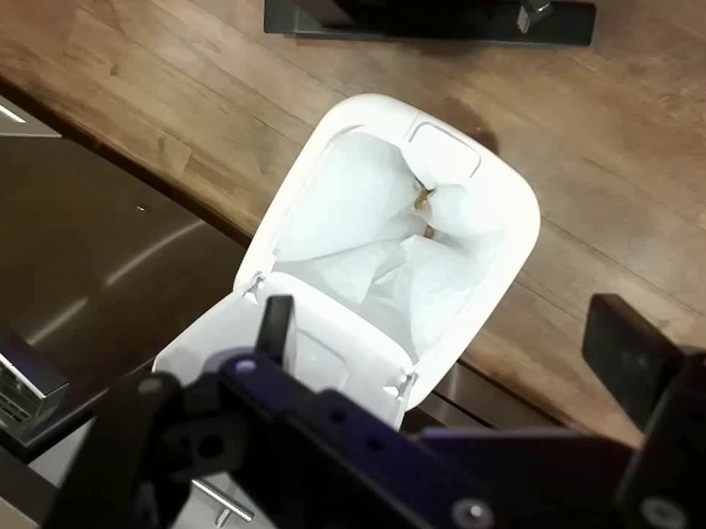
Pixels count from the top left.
### Checking: how far is the surface at <230, 145> from the surface at <547, 479>?
1.30 m.

### Tell me the distance from the camera to the surface at <230, 145>.
1.30 m.

### In this picture, how far from the camera is the surface at <364, 61>?
1.20 m.

### Is the surface at <454, 90> further away from the camera than the surface at <547, 479>? (Y/N)
Y.

### Compute the depth of the surface at <118, 203> in camera coordinates.
1.10 m.

### What's the camera's distance to the surface at <228, 197>?
1.33 m.

